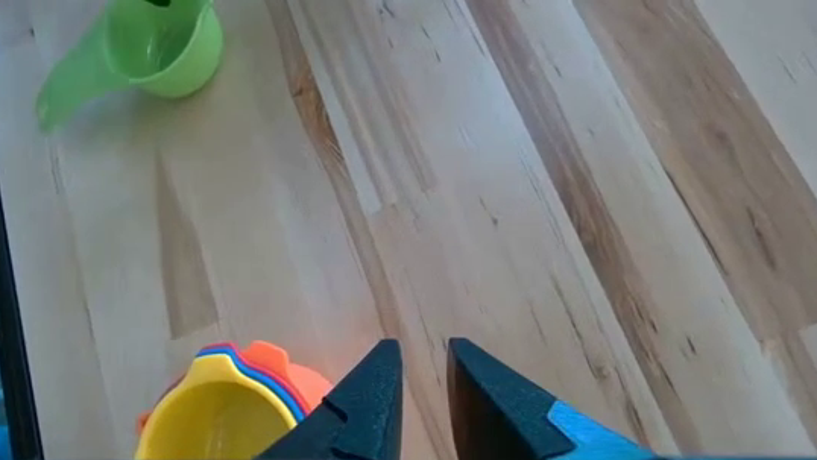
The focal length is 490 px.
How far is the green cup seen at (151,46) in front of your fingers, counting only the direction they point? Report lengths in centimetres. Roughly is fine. 23 centimetres.
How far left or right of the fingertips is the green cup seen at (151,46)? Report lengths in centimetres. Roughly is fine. Left 15 centimetres.
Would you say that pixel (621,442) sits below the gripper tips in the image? Yes.
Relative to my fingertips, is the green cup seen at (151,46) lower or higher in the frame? Higher.
